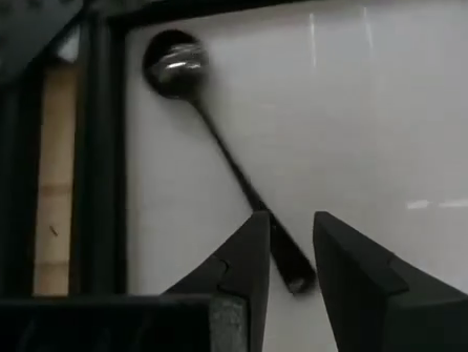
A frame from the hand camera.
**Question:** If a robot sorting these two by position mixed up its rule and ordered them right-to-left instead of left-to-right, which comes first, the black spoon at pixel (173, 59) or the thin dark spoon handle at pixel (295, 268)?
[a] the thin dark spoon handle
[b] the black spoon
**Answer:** a

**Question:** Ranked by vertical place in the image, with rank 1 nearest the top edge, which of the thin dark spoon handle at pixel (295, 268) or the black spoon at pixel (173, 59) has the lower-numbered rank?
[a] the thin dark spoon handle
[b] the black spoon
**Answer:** b

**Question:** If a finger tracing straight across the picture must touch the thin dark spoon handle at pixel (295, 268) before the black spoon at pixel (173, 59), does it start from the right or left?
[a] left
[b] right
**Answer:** b

